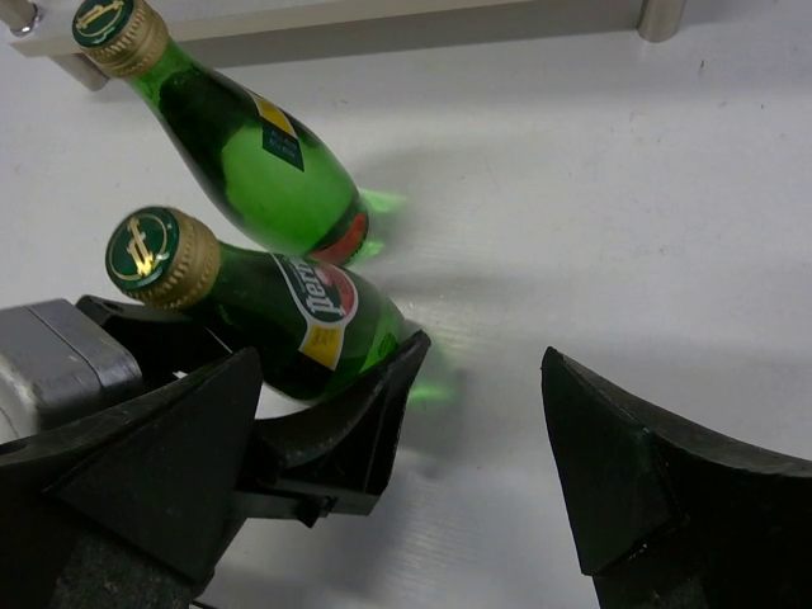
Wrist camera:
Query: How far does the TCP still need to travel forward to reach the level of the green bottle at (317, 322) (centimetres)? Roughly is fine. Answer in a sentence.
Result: The green bottle at (317, 322) lies ahead of the gripper tips, along the gripper axis, by 3 centimetres.
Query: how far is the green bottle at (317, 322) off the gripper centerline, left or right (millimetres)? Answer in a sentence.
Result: In the left-right direction, the green bottle at (317, 322) is displaced from the claw by 32 millimetres to the left.
